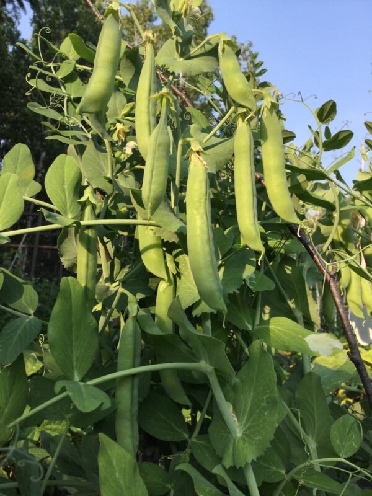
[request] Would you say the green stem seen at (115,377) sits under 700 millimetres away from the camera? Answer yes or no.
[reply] Yes
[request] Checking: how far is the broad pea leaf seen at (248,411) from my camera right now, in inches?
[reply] 13.7 inches or so.
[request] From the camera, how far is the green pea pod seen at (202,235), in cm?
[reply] 32.5 centimetres from the camera.
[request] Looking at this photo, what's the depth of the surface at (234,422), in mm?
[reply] Estimated at 349 millimetres.
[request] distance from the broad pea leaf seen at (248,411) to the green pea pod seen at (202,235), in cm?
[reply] Around 9.6 centimetres, point to point.
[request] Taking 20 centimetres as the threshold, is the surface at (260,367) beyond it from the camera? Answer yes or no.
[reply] Yes
